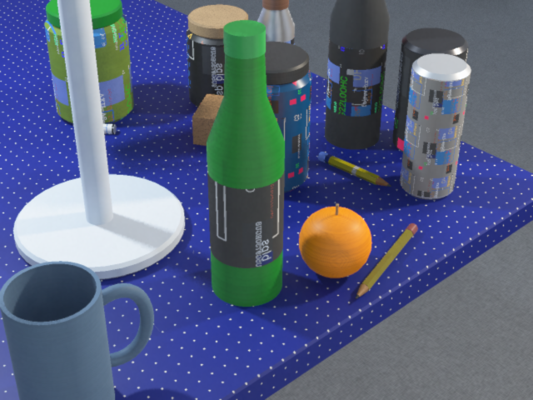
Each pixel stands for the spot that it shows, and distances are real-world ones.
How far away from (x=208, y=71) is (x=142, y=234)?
0.855 ft

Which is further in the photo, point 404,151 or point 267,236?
point 404,151

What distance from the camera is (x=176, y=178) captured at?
88.8 centimetres

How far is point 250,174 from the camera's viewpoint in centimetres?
65.3

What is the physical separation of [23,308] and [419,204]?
0.405m

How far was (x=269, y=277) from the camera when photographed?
71.5 centimetres

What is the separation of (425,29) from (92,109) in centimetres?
36.4

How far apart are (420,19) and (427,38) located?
7.372 ft

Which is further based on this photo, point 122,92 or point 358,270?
point 122,92

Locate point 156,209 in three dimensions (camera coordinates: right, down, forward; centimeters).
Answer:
(-10.3, 0.9, 81.6)

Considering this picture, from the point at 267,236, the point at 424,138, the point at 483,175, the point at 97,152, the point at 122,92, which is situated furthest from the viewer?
the point at 122,92

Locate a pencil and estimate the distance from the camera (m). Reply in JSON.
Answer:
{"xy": [351, 169], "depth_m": 0.890}

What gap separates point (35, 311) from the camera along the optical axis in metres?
0.617

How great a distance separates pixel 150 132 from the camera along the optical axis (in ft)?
3.176

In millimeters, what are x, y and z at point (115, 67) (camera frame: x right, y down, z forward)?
(-163, -143, 947)

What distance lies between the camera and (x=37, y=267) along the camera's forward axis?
1.970 ft

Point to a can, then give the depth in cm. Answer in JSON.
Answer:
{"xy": [434, 125], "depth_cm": 80.8}

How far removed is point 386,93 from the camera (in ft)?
8.433

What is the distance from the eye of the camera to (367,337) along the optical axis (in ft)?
5.570
